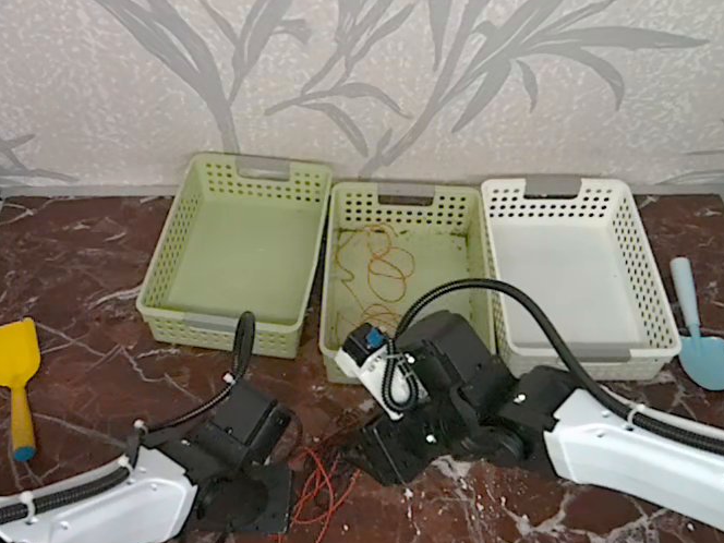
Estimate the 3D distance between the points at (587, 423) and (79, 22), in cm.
81.8
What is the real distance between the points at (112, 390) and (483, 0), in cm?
69.1
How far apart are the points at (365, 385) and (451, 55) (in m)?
0.537
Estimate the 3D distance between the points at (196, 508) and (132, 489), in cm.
7.7
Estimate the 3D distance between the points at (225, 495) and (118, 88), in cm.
68.3
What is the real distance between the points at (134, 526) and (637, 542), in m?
0.590
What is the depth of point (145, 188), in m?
1.269
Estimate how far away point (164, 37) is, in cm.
107.1
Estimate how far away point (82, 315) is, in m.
1.097
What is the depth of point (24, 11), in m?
1.038
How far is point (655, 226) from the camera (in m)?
1.211
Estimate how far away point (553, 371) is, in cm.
65.1
